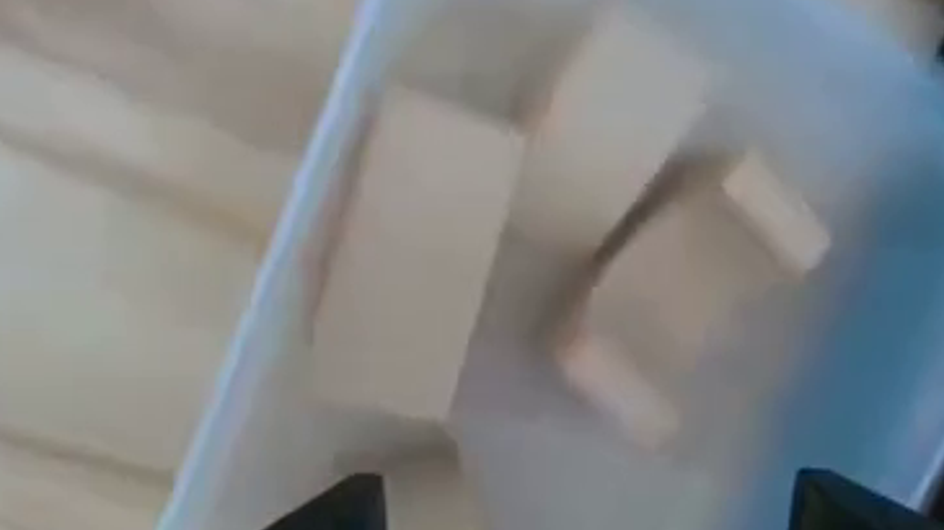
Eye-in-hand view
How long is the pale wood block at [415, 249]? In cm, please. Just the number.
5.8
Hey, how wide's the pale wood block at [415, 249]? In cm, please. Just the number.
2.9
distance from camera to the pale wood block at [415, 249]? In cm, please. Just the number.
15.8
